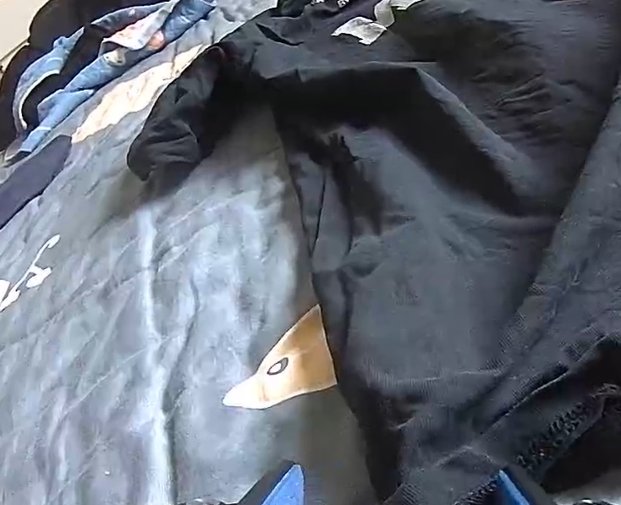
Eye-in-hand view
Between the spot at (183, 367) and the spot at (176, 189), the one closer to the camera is the spot at (183, 367).
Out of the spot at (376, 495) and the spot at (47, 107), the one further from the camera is the spot at (47, 107).
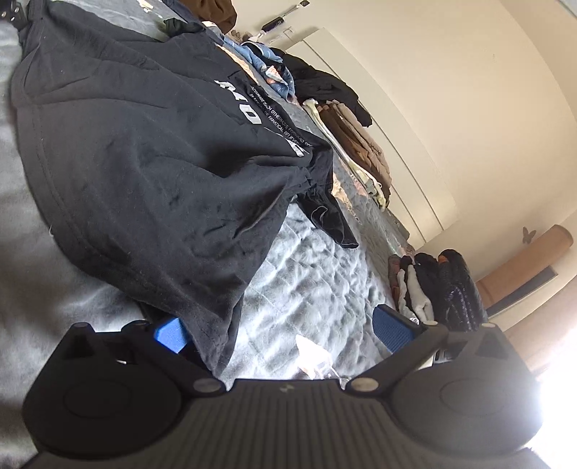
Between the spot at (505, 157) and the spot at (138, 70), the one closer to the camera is the spot at (138, 70).
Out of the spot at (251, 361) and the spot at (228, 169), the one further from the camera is the spot at (228, 169).
